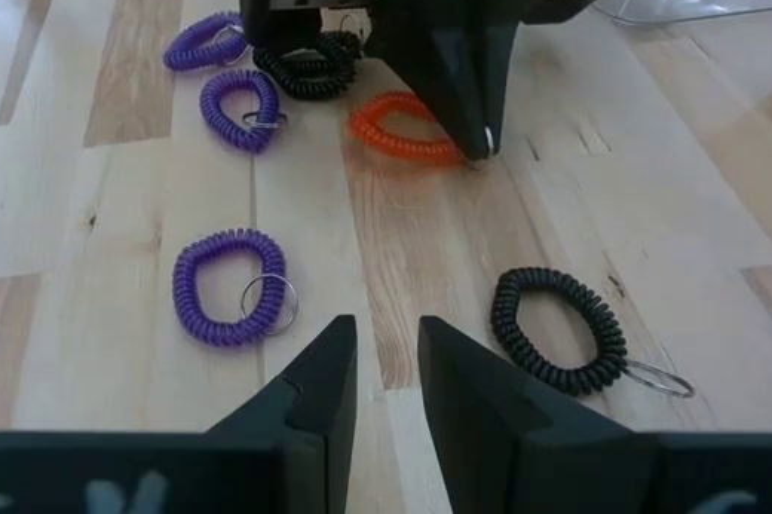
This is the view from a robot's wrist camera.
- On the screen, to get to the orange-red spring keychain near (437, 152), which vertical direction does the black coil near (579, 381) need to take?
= up
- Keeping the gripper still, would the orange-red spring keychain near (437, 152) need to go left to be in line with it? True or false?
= True.
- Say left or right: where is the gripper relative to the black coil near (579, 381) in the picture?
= left
